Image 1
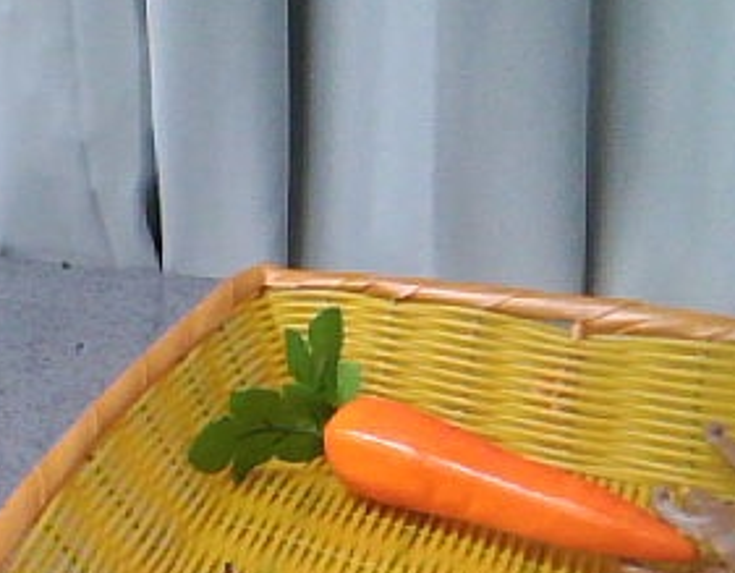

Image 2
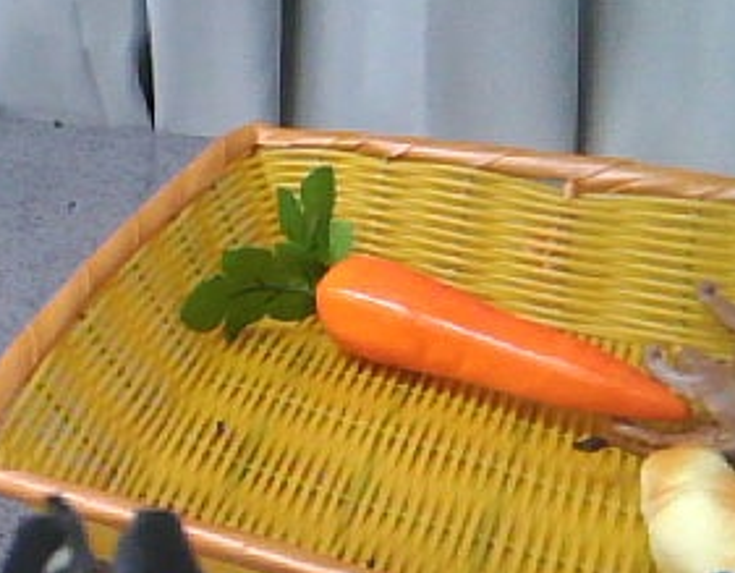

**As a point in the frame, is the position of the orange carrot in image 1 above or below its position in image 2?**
below

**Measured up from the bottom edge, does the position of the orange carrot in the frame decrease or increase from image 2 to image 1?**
decrease

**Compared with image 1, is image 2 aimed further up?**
no

